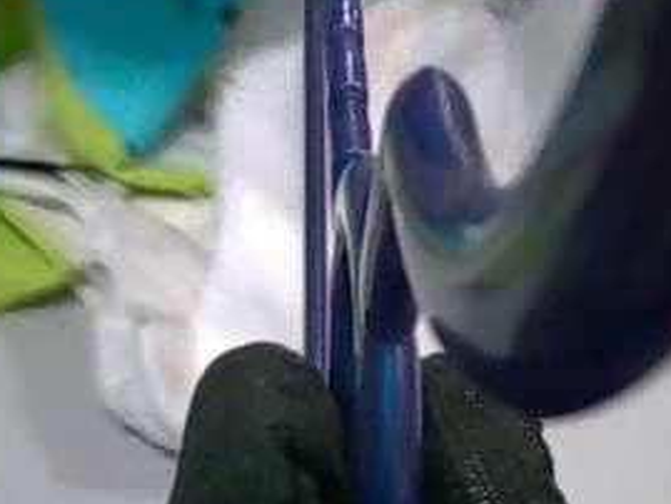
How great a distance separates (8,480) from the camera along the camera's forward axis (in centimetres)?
24.9

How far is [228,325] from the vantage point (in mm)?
239

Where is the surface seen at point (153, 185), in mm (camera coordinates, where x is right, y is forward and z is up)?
(-53, 295, 19)

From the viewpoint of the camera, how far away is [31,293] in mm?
290

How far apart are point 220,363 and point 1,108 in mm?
233

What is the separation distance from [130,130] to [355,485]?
0.24 m

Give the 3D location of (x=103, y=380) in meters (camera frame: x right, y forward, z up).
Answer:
(-0.061, 0.260, -0.034)

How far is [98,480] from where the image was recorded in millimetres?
252

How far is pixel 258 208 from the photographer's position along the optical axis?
254 mm

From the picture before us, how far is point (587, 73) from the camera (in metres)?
0.06

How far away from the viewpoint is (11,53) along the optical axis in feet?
1.00

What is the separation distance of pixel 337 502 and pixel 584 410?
0.02 m

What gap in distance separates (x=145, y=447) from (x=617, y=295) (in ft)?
0.73

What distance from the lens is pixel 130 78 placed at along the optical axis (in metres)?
0.29

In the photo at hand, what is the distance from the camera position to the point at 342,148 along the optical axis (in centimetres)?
10.7

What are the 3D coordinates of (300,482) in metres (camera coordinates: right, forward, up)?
(-0.002, 0.067, -0.016)

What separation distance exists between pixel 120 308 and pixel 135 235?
0.075ft
